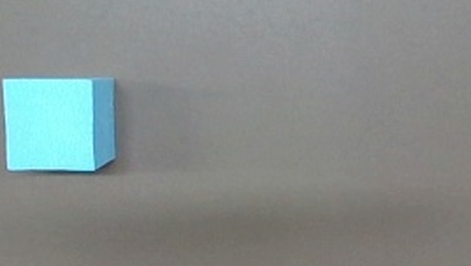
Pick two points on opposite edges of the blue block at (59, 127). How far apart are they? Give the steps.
Physical size ≈ 5.8 cm
Opposite edges: (58, 80), (60, 170)
Size in the image = √((60 - 58)² + (170 - 80)²) = 90 px
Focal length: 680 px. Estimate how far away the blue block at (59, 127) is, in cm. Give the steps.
Depth = focal length × physical size / size in the image = 680 × 5.8 / 90 = 43.8 cm
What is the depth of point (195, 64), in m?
0.499
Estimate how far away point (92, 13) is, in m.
0.493
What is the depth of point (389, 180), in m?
0.512
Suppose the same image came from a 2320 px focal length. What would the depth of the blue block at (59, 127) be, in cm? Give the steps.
Depth = focal length × physical size / size in the image = 2320 × 5.8 / 90 = 149.5 cm
